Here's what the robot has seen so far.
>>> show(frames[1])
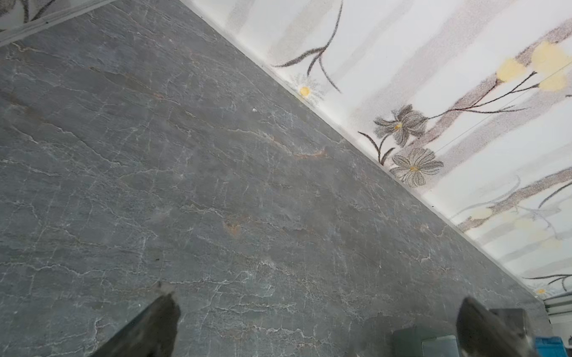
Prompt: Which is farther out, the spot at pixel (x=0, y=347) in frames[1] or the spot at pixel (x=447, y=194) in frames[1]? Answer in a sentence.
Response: For the spot at pixel (x=0, y=347) in frames[1] versus the spot at pixel (x=447, y=194) in frames[1], the deeper object is the spot at pixel (x=447, y=194) in frames[1].

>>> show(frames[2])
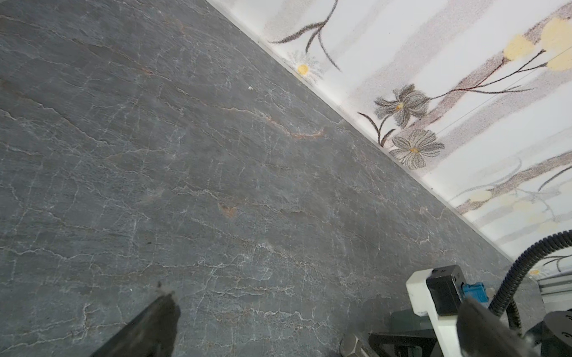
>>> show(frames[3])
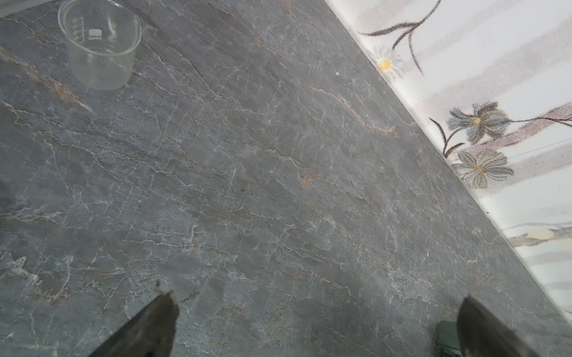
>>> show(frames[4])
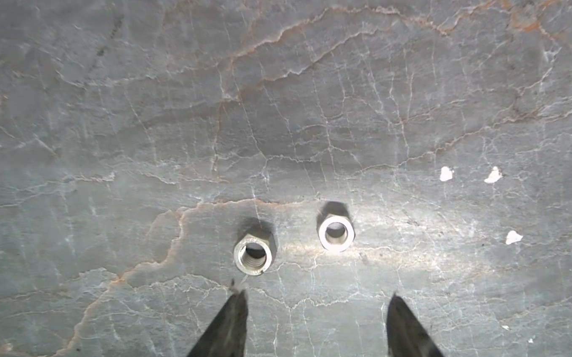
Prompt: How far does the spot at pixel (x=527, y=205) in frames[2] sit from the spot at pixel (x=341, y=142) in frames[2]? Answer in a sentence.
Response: The segment joining the spot at pixel (x=341, y=142) in frames[2] and the spot at pixel (x=527, y=205) in frames[2] has a length of 18.9in.

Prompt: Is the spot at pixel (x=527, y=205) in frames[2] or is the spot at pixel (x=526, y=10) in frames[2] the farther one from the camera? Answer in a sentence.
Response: Looking at the spot at pixel (x=527, y=205) in frames[2] and the spot at pixel (x=526, y=10) in frames[2], the one further back is the spot at pixel (x=527, y=205) in frames[2].

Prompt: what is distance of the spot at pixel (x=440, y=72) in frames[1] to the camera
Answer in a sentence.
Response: From where the picture was taken, the spot at pixel (x=440, y=72) in frames[1] is about 17.4in away.

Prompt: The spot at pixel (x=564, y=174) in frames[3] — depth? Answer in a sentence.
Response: The estimated depth of the spot at pixel (x=564, y=174) in frames[3] from the camera is 18.3in.

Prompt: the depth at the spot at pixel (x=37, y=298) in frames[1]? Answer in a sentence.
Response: Judging by eye, the spot at pixel (x=37, y=298) in frames[1] is 9.2in from the camera.

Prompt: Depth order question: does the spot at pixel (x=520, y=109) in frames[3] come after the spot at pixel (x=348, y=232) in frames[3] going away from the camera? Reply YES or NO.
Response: YES

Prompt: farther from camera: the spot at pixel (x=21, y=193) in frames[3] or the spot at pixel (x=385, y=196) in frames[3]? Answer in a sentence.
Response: Between the spot at pixel (x=21, y=193) in frames[3] and the spot at pixel (x=385, y=196) in frames[3], the more distant from the lens is the spot at pixel (x=385, y=196) in frames[3].

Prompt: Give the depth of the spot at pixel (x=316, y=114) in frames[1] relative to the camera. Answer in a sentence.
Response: The camera sees the spot at pixel (x=316, y=114) in frames[1] at a depth of 20.1in.

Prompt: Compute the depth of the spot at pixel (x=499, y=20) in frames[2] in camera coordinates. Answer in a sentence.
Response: The spot at pixel (x=499, y=20) in frames[2] lies at roughly 14.5in from the camera.

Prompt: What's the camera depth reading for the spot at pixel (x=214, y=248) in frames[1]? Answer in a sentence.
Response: Looking through the camera, the spot at pixel (x=214, y=248) in frames[1] is about 12.3in away.

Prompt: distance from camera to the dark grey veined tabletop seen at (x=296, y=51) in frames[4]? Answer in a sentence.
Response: The depth of the dark grey veined tabletop seen at (x=296, y=51) in frames[4] is 6.2in.

